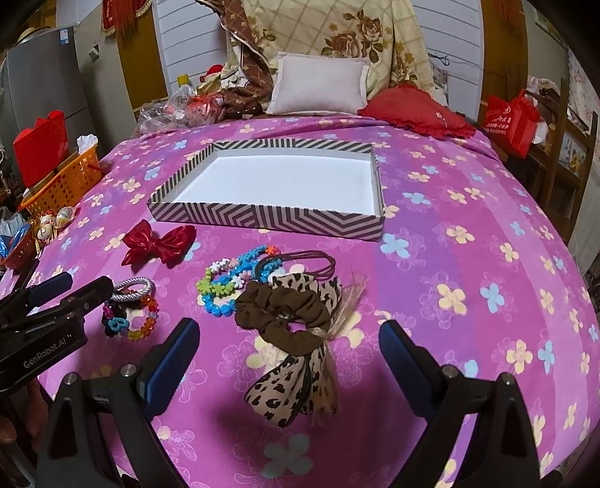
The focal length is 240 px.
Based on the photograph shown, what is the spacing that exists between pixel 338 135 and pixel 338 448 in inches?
23.29

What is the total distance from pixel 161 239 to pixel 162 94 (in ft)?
4.423

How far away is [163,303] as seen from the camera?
210 millimetres

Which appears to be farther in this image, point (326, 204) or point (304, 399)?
point (326, 204)

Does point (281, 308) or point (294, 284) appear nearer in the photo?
point (281, 308)

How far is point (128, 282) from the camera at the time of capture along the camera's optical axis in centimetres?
22.3

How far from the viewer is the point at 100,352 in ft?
0.528

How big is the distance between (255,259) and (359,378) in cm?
16.0

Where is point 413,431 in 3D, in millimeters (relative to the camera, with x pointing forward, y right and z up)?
(116, 88, -137)

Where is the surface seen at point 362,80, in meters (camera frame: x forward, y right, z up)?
(0.813, 0.279, 0.711)

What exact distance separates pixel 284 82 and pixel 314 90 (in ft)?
0.515

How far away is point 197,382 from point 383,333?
15.1 cm

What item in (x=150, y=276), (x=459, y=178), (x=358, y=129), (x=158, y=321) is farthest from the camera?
(x=358, y=129)

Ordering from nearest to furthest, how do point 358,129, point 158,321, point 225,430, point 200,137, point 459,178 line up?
point 225,430 < point 158,321 < point 459,178 < point 358,129 < point 200,137

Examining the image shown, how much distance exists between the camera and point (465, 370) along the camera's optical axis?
143mm

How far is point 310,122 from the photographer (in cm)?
54.4

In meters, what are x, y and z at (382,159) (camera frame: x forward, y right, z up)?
(0.426, 0.166, 0.170)

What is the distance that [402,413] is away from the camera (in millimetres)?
129

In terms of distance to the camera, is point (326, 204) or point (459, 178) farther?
point (459, 178)

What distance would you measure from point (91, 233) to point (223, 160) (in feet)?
1.029

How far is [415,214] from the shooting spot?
0.970ft

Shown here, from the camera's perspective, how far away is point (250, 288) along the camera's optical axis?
0.185 m

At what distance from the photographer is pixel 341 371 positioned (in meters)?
0.160
